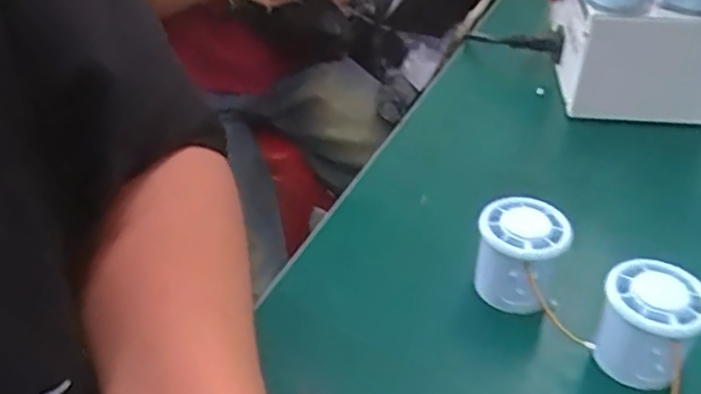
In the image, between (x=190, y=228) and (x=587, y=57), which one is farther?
(x=587, y=57)

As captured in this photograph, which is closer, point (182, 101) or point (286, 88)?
point (182, 101)

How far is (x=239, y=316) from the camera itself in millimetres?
322

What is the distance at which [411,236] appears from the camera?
0.53 m

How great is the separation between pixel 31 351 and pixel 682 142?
0.56 metres

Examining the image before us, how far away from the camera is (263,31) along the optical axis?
1.04 meters

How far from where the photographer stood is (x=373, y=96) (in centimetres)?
103.7

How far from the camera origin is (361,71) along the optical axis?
1106mm

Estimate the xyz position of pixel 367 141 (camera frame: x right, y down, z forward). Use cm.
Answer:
(2.5, -8.0, 99.8)

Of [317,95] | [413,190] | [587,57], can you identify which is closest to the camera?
[413,190]

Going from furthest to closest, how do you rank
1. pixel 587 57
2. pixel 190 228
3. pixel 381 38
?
pixel 381 38 > pixel 587 57 > pixel 190 228

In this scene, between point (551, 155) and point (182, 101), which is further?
point (551, 155)

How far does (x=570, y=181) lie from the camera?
1.915ft

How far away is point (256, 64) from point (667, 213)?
2.210ft

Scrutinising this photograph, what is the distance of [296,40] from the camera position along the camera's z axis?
1056mm

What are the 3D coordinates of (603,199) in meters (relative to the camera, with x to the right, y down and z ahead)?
(0.208, 0.002, 0.564)

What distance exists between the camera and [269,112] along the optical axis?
3.471 feet

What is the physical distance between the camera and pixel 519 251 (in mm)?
421

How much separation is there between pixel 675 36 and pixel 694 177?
0.12m

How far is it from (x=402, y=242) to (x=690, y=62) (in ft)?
1.02

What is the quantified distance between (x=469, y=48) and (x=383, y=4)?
526 mm

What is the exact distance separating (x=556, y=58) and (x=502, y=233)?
0.31 metres

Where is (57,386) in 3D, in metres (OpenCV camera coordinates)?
(-0.115, 0.075, 0.269)
